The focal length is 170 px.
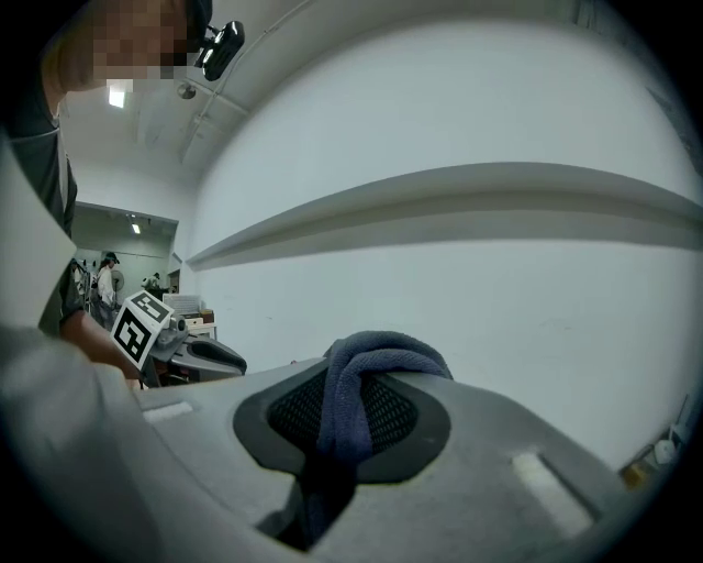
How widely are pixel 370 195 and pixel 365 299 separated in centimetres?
36.0

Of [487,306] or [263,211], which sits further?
[263,211]

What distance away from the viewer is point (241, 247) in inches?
43.63

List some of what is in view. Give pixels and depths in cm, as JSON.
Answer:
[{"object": "cloth", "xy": [379, 354], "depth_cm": 8.7}]

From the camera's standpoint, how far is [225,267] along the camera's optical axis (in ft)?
4.088

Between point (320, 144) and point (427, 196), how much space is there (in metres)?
0.464

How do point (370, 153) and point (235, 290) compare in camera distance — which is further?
point (235, 290)

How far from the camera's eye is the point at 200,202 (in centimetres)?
158.3

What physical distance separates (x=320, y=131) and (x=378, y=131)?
0.295 meters

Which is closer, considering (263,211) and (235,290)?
(263,211)

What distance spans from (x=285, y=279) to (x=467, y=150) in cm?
88.1

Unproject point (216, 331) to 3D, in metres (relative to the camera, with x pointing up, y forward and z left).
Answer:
(-0.532, 1.334, 1.294)

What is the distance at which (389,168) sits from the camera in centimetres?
40.8

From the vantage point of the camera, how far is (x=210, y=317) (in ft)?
4.390

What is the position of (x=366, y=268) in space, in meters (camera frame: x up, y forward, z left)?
(0.031, 0.602, -0.063)

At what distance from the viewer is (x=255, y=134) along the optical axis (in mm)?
940

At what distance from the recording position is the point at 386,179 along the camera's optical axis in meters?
0.417

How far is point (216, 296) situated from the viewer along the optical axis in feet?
4.392
